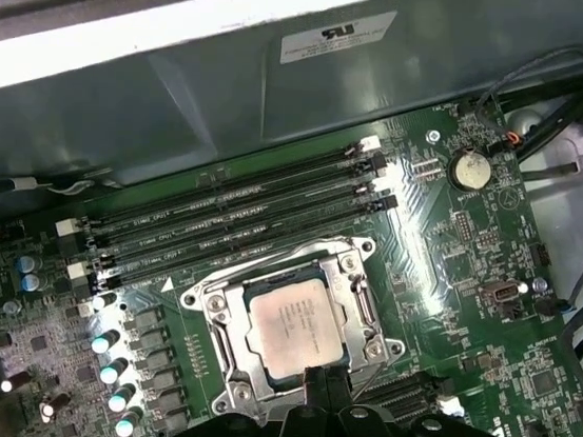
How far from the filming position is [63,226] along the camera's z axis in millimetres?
191

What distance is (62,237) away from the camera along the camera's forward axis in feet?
0.630

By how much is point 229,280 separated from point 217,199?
0.042 metres

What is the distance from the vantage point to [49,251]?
0.207 meters

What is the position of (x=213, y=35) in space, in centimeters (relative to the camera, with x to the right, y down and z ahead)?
(-1.3, -3.0, 6.8)

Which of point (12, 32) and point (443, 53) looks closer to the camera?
point (12, 32)

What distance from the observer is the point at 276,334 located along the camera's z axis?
0.679ft

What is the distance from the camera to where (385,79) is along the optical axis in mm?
161

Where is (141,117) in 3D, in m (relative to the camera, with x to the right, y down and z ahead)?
(-0.047, -0.032, 0.133)

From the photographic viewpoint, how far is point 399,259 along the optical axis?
222mm

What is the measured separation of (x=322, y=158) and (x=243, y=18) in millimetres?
151

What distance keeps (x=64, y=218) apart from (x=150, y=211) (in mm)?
42

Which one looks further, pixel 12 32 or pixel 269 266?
pixel 269 266

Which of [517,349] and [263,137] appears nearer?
[263,137]

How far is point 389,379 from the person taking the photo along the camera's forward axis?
21.8cm

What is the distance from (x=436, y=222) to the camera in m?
0.224

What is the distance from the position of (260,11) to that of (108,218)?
16.8cm

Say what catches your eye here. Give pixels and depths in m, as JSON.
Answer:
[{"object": "square dark metal-framed socket", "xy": [209, 301], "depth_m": 0.206}, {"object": "green motherboard", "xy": [460, 267], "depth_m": 0.225}]
